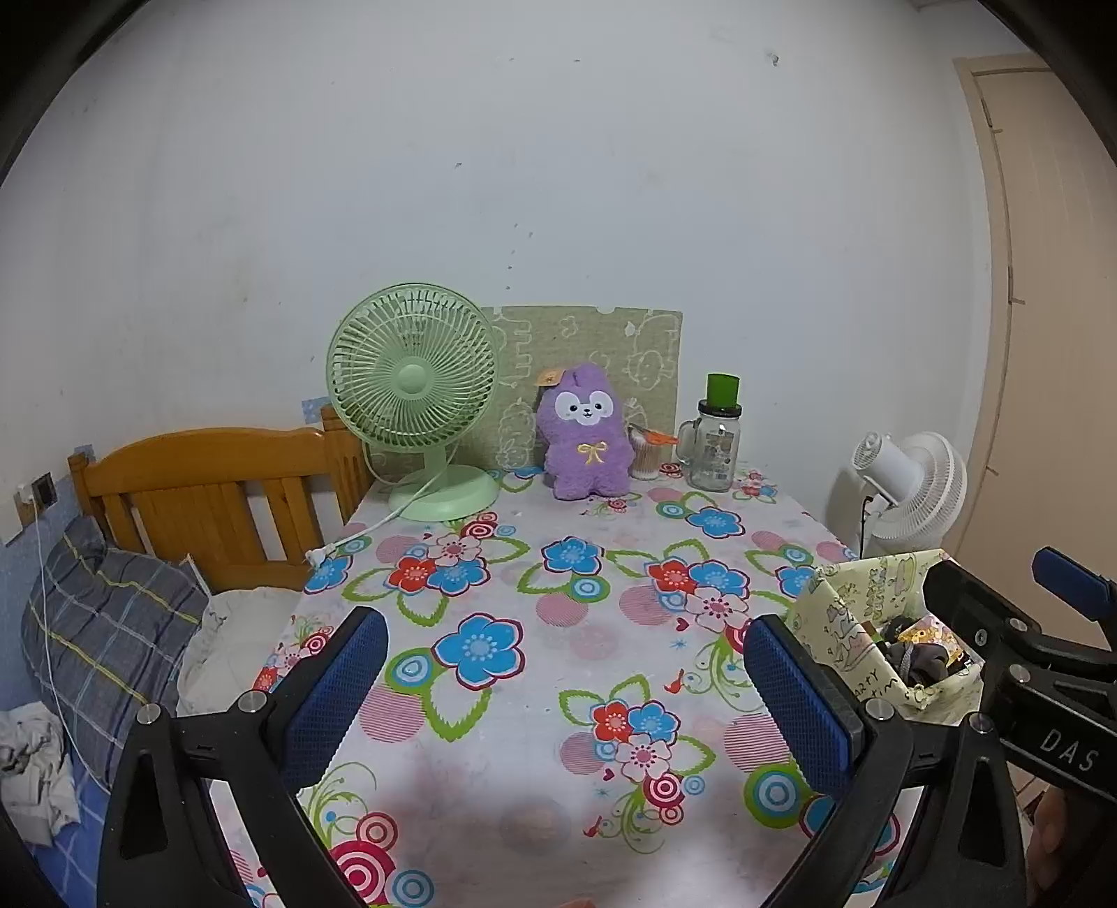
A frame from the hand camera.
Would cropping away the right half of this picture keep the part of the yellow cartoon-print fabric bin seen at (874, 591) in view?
no
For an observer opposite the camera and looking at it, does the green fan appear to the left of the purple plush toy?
no
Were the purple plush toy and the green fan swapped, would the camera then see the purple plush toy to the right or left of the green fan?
left
